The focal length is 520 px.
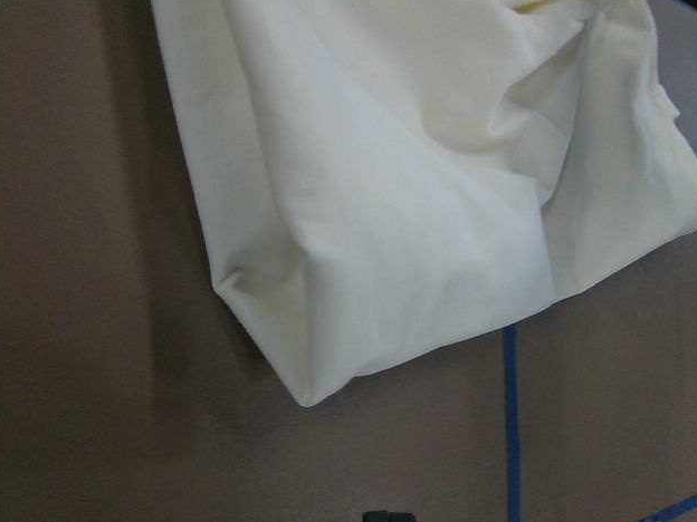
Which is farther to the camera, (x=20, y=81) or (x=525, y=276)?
(x=525, y=276)

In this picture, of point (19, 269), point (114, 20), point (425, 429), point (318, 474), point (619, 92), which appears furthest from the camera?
point (619, 92)

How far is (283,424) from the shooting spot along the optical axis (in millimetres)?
218

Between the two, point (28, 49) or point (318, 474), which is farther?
point (318, 474)

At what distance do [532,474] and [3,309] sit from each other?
271 millimetres

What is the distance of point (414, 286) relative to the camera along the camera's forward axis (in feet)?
0.680

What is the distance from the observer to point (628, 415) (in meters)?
0.344

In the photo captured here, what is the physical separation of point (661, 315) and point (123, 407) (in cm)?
35.8

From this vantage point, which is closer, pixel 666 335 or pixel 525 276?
pixel 525 276

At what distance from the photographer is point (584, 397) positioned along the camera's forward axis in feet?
1.056

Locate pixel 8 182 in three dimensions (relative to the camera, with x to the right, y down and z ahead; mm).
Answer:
(-114, -26, 174)

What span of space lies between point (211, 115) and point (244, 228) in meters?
0.047

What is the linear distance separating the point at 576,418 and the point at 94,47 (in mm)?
318

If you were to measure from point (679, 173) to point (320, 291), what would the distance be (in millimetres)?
340

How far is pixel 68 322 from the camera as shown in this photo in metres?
0.180

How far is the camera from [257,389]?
0.213m

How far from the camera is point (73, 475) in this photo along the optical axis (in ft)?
0.584

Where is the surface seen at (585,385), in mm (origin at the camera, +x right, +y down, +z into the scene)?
(148, 78, 323)

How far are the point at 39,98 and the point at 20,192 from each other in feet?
0.110

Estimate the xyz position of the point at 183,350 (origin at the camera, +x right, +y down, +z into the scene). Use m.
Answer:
(-0.063, 0.035, 0.199)

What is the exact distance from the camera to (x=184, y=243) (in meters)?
0.202

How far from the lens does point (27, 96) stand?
0.179 metres

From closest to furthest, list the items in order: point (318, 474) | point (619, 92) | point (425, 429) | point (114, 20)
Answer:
point (114, 20) < point (318, 474) < point (425, 429) < point (619, 92)
